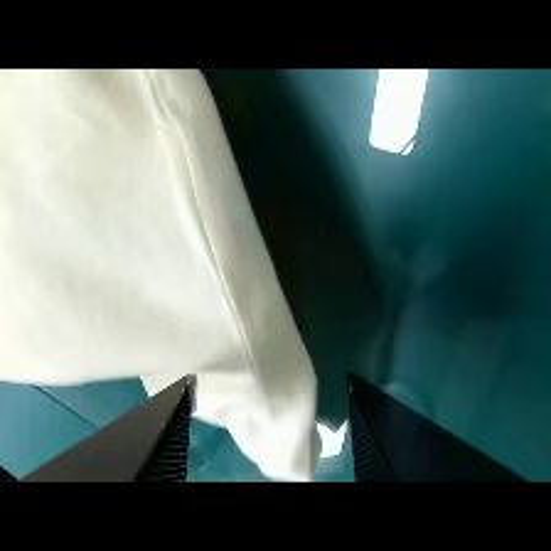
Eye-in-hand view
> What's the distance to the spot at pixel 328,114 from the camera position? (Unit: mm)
about 140 mm
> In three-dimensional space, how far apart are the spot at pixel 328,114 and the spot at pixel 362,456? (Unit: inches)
about 3.4 in
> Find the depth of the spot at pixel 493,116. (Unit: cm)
about 12.0 cm
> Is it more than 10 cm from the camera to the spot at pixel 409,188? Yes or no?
yes
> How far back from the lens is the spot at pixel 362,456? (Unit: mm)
about 145 mm
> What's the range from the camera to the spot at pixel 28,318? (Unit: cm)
about 21.1 cm
